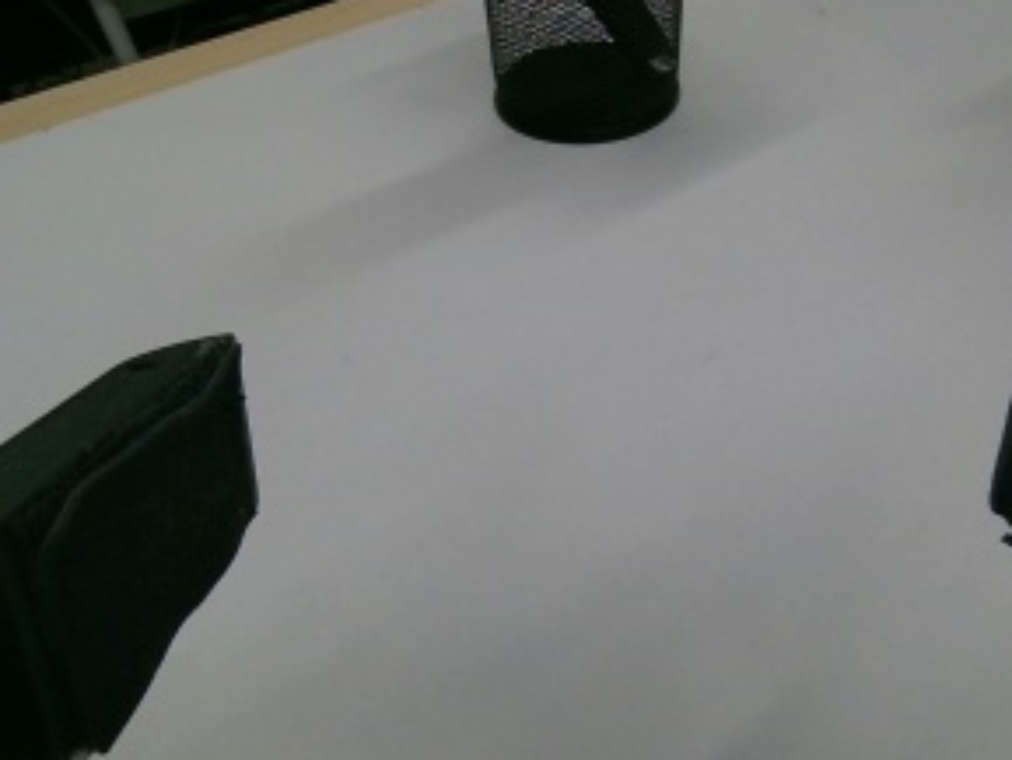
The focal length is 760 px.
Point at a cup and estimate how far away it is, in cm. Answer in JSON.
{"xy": [586, 36], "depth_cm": 28.8}
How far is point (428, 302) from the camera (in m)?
0.26
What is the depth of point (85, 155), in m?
0.33
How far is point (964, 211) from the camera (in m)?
0.28
